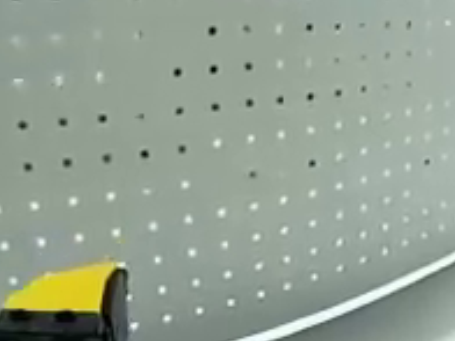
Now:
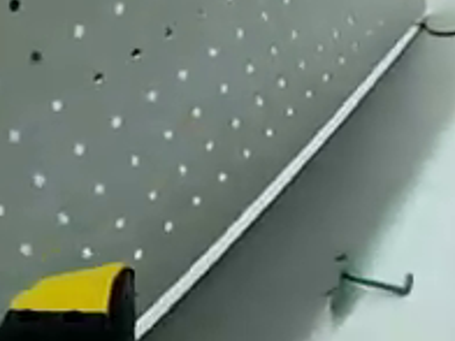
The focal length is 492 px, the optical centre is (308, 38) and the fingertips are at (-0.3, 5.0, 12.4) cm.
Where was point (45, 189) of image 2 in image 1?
[153, 235]
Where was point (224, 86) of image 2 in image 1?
[313, 221]
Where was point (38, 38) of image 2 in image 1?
[187, 137]
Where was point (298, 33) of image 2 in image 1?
[393, 200]
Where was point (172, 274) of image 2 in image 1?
[214, 340]
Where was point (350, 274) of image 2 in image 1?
out of view
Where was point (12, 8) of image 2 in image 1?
[177, 112]
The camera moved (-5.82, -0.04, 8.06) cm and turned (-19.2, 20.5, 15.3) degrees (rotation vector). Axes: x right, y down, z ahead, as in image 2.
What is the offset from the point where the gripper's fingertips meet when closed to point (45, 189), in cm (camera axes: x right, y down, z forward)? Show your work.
In image 1: (153, 235)
Lens distortion: too large to triangulate
Estimated depth ≈ 20.1 cm
Right of the camera ≈ -12.5 cm
Down from the camera ≈ 7.1 cm
From the fingertips = (right, down, depth) − fingertips = (-12.5, 7.1, 20.1) − (-0.3, 5.0, 12.4) = (-12.2, 2.1, 7.7) cm
Between the fingers? no
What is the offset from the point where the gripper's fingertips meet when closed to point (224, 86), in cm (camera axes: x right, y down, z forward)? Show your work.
In image 1: (313, 221)
Lens distortion: too large to triangulate
Estimated depth ≈ 30.2 cm
Right of the camera ≈ -5.3 cm
Down from the camera ≈ 3.0 cm
From the fingertips = (right, down, depth) − fingertips = (-5.3, 3.0, 30.2) − (-0.3, 5.0, 12.4) = (-5.0, -2.0, 17.8) cm
Between the fingers? no
